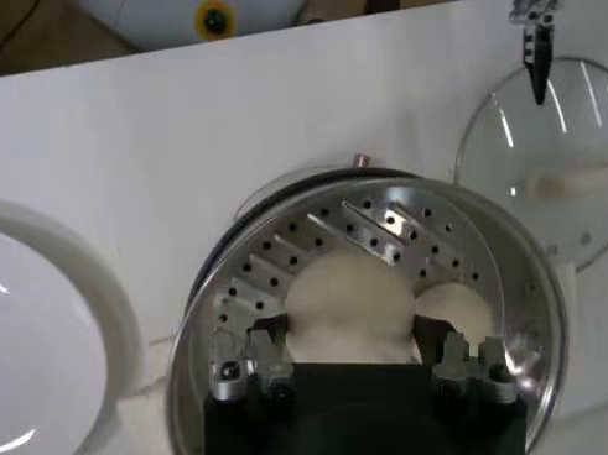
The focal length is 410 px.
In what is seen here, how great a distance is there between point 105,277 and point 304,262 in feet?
0.810

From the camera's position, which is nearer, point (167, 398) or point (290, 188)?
point (167, 398)

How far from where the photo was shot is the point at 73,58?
41.35 inches

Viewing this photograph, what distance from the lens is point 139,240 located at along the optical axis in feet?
1.466

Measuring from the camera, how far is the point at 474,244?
1.149 feet

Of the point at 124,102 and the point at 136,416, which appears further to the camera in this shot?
the point at 136,416

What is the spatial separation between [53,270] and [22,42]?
0.897 metres

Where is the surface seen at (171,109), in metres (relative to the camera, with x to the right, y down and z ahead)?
(-0.136, -0.122, 0.427)

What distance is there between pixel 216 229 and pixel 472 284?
273 mm

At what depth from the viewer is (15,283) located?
428mm

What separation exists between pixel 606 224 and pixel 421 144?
0.299 metres

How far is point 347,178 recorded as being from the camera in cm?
27.5

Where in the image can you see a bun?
(349, 303)

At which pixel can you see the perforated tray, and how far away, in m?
(290, 254), 0.325 m

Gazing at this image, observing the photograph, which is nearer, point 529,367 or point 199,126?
point 529,367

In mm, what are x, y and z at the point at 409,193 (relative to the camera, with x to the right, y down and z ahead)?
(87, -28, 329)

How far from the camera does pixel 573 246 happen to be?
0.528m

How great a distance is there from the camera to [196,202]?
17.64 inches

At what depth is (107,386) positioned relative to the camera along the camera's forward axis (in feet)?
1.480
